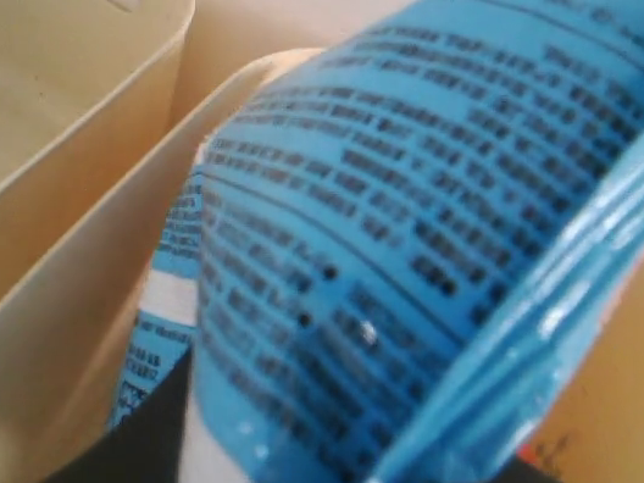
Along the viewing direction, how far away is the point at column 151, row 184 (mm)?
178 millimeters

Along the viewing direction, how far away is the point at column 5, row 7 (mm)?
304 millimeters

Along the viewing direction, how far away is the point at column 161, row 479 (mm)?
67 millimeters

